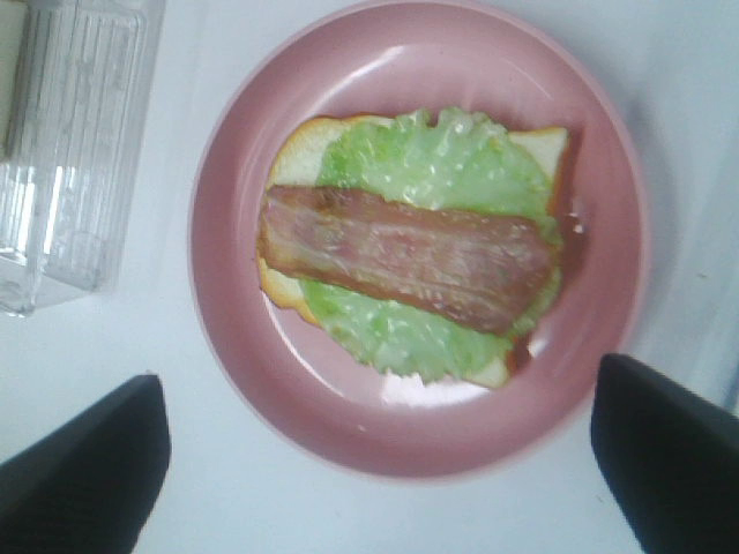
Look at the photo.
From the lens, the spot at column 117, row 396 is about 10.6 centimeters away.
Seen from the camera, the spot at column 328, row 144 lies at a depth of 25.4 centimeters.
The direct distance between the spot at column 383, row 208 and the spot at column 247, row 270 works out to 8.4 centimeters.
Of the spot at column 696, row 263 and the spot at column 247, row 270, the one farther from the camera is the spot at column 247, row 270.
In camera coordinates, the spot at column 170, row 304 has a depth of 32.6 centimeters.
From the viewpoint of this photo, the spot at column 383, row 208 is 24.2 centimeters away.
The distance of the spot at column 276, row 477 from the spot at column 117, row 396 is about 21.6 centimeters.
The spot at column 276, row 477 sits 30.2 centimeters from the camera.
